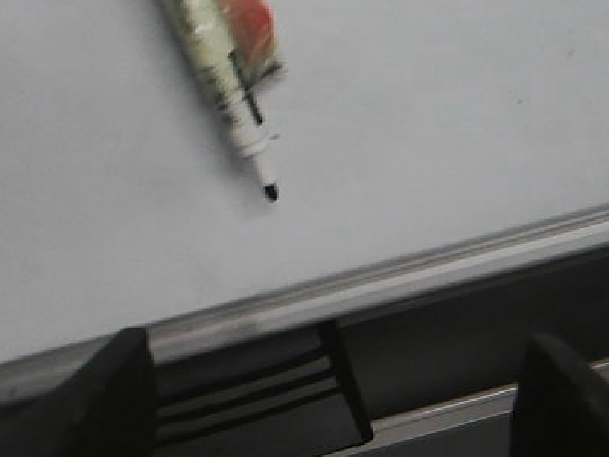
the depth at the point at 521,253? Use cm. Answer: About 31.5 centimetres.
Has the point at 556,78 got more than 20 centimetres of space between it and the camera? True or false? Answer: True.
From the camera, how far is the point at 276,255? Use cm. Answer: About 30.5 centimetres.
